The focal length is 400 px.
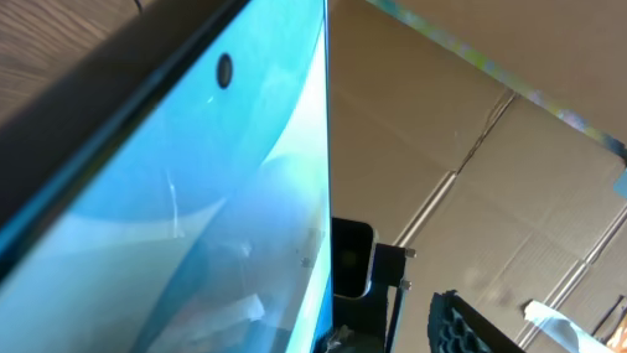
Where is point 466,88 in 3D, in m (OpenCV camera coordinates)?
(0.335, -0.193, 0.876)

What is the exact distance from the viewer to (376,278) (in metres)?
0.218

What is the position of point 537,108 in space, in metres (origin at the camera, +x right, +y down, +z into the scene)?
(0.479, -0.146, 0.853)

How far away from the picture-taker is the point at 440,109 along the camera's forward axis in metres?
0.881

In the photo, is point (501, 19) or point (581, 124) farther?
point (581, 124)

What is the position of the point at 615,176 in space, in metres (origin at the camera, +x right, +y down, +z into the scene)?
(0.625, 0.000, 0.821)

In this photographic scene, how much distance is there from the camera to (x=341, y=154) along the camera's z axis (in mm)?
902

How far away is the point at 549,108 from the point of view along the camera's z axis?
839 millimetres

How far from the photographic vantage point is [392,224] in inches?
34.52

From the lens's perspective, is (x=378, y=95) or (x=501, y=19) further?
(x=378, y=95)

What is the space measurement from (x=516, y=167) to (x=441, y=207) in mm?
178

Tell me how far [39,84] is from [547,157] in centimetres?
89.4

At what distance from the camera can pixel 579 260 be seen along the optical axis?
0.819 metres

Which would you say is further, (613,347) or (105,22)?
(613,347)

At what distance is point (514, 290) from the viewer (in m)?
0.832

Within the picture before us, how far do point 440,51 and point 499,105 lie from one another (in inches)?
6.94

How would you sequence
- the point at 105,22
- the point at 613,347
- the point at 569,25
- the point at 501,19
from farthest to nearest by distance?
the point at 613,347
the point at 501,19
the point at 569,25
the point at 105,22

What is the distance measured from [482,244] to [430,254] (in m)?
0.110

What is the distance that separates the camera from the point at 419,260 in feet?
2.832

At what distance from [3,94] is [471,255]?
0.827 meters

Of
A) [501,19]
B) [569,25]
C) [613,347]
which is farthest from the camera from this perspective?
[613,347]

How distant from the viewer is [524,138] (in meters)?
0.852

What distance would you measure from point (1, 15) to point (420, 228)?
76.6 cm
